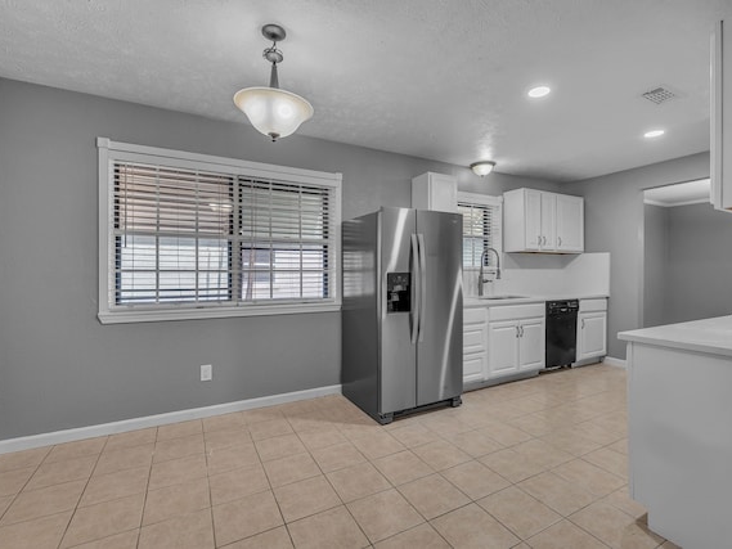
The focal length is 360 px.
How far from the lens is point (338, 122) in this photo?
3.13 metres

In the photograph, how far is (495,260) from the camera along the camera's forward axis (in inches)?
182

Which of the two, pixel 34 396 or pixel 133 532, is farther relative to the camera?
pixel 34 396

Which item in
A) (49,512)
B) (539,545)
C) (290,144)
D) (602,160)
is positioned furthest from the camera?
(602,160)

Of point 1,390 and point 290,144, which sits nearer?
point 1,390

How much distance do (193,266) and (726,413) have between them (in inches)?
132

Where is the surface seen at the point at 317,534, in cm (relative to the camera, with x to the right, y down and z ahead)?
(-23, 123, 169)

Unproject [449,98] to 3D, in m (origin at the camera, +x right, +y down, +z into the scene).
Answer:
(0.63, -1.33, 2.66)

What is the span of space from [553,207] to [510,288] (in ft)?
4.03

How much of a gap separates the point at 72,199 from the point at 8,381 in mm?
1312

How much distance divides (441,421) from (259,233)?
227cm

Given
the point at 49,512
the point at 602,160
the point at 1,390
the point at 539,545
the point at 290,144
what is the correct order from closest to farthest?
the point at 539,545 → the point at 49,512 → the point at 1,390 → the point at 290,144 → the point at 602,160

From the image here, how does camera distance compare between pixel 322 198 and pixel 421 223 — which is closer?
pixel 421 223

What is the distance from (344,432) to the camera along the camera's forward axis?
9.01ft

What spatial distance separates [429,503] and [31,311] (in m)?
2.91

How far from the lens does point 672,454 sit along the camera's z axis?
1543 mm

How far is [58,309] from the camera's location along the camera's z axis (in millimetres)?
2608

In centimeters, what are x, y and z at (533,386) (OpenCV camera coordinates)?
(181, 121, 378)

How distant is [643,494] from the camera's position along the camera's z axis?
1645 millimetres

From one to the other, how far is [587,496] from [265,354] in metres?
2.57

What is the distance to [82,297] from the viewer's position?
2671mm

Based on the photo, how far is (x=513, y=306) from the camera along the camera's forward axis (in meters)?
3.87

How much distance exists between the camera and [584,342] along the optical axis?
175 inches
